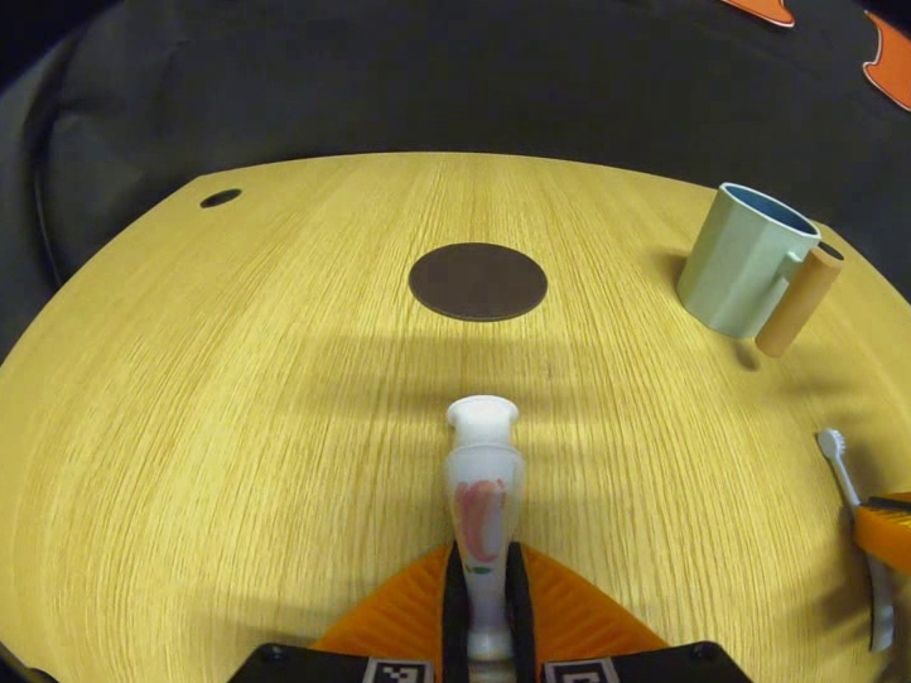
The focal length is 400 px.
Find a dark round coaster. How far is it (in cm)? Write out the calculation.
Location: (476, 282)
Edge pixels: (408, 282), (546, 282)
Size in pixels = 546 - 408 = 138 px
True size ≈ 10.7 cm
Distance = focal length × true size / size in pixels = 400 × 10.7 / 138 = 31.0 cm
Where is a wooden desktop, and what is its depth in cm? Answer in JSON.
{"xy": [212, 424], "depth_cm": 20.2}
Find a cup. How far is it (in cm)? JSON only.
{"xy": [740, 261], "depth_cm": 22.9}
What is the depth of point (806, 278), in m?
0.18
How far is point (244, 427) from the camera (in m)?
0.20
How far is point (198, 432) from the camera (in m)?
0.20
